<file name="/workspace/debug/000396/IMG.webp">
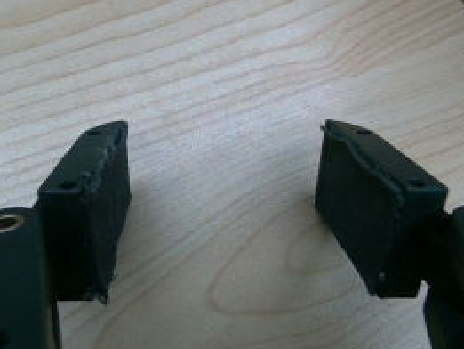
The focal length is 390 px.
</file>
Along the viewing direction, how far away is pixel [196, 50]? 126 millimeters
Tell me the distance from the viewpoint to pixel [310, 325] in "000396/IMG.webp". 94 millimeters
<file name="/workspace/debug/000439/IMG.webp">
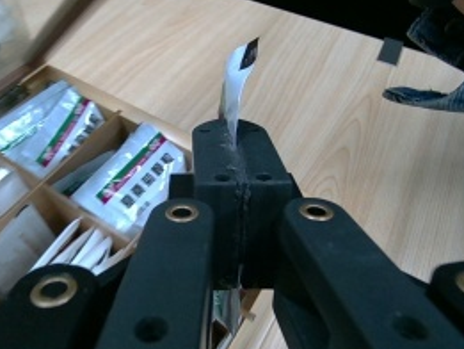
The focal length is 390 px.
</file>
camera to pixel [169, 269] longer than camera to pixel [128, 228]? no
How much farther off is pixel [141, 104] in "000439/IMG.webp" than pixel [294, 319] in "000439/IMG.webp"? 284 millimeters
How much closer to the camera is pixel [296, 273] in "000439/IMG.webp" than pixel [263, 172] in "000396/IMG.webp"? 30 millimeters
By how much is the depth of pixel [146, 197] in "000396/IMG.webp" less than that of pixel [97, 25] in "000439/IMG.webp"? 332 millimeters
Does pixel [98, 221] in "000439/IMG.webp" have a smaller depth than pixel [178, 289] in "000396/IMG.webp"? no
